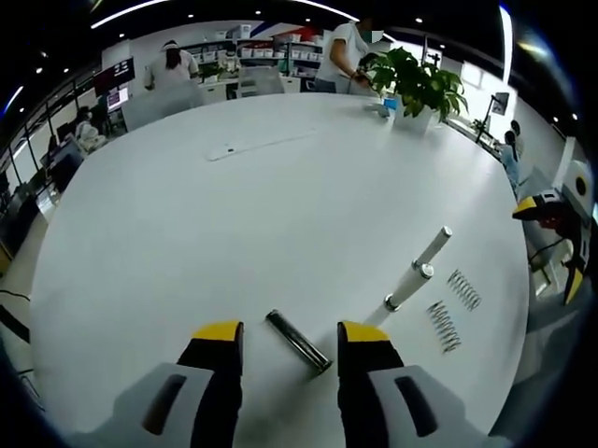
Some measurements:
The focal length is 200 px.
<question>depth of the point at (278,371)</question>
<answer>116mm.</answer>
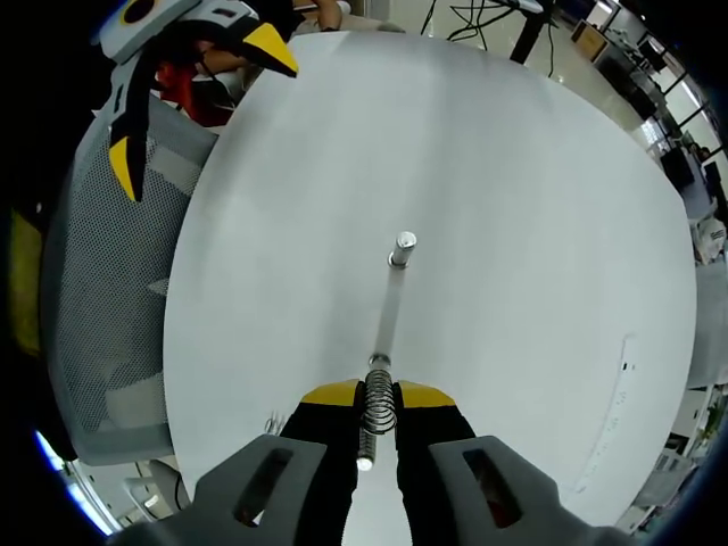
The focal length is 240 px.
<question>depth of the point at (308,303)</question>
<answer>193mm.</answer>
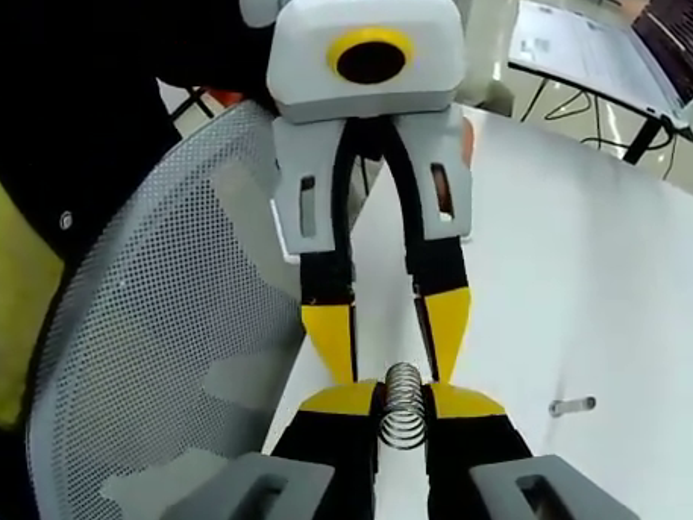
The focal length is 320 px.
<question>depth of the point at (470,114)</question>
<answer>428mm.</answer>
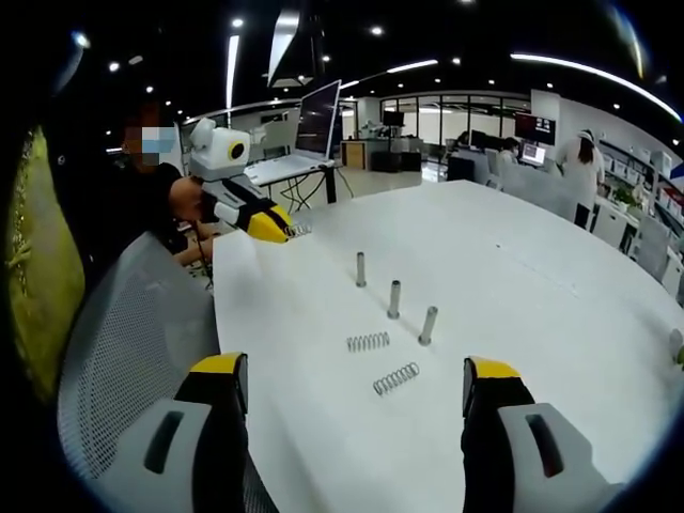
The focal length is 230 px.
<question>depth of the point at (404,76)</question>
<answer>4372mm.</answer>
